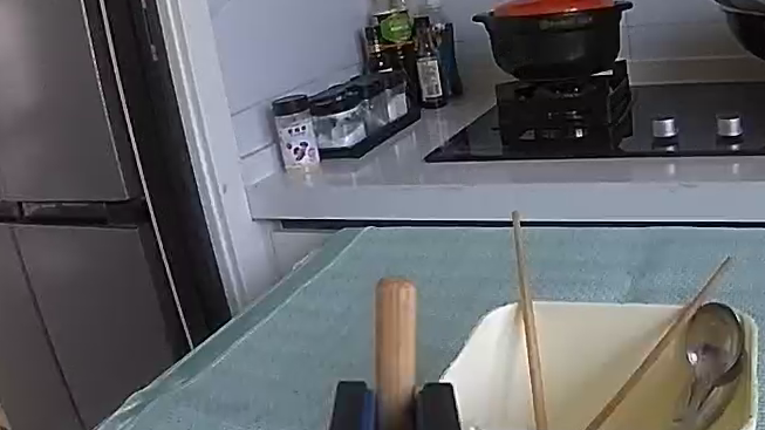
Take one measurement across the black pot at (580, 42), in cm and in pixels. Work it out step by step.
True size ≈ 19.7 cm
Opposite edges: (492, 49), (620, 37)
Apparent size = √((620 − 492)² + (49 − 37)²) = 129 px
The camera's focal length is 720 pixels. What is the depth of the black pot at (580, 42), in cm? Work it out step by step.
Depth = focal length × true size / apparent size = 720 × 19.7 / 129 = 110.0 cm
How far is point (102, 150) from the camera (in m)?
1.088
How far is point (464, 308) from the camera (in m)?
0.705
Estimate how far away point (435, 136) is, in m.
1.164
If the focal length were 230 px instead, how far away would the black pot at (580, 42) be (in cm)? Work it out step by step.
Depth = focal length × true size / apparent size = 230 × 19.7 / 129 = 35.1 cm
